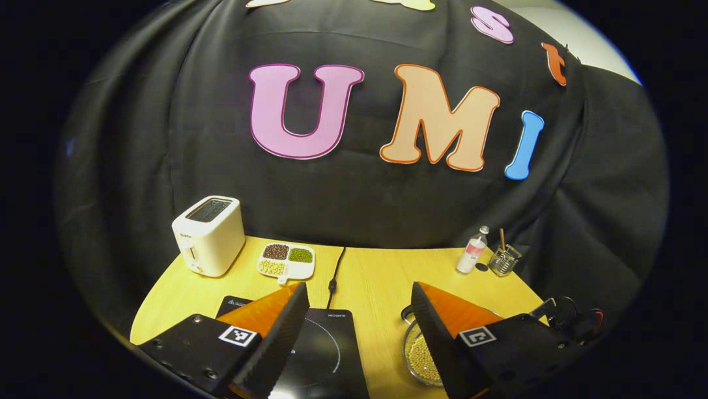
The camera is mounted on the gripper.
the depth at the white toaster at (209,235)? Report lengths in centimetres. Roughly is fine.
37 cm
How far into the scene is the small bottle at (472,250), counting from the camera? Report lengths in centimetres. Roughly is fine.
53 cm
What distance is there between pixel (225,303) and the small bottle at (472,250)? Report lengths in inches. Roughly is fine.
26 in
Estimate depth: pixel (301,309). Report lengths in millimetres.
124 mm
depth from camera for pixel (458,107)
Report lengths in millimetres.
468 mm
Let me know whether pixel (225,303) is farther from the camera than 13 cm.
yes
